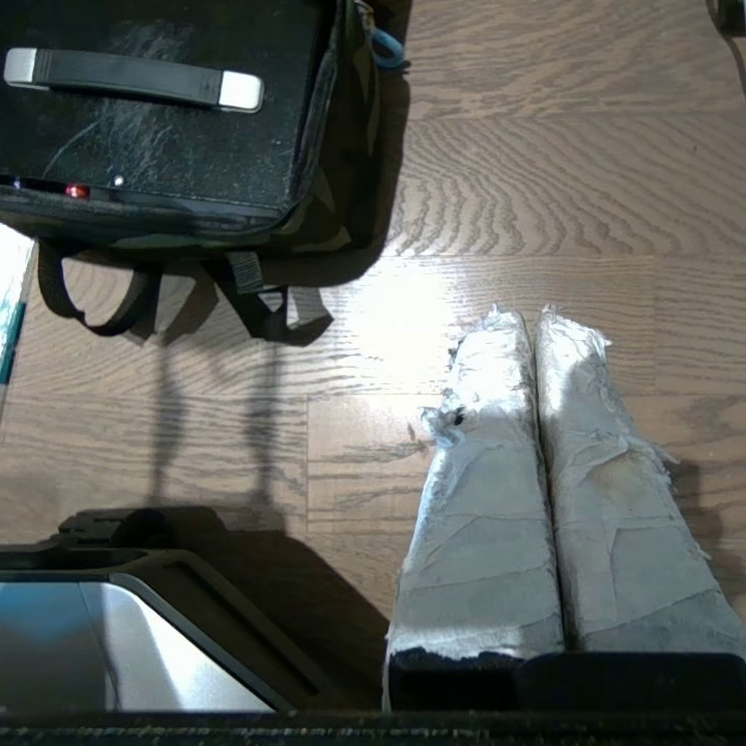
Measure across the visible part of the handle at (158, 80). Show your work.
Physical size ≈ 19.8 cm
Edge pixels: (5, 63), (262, 92)
Size in pixels = sqrt((262 - 5)^2 + (92 - 63)^2) = 259 px
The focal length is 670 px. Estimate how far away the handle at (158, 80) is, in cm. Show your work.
Depth = focal length * physical size / size in pixels = 670 * 19.8 / 259 = 51.2 cm
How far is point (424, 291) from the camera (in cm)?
64.5
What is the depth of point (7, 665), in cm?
38.7
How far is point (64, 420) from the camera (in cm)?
65.4
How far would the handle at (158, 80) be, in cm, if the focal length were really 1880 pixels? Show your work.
Depth = focal length * physical size / size in pixels = 1880 * 19.8 / 259 = 143.7 cm
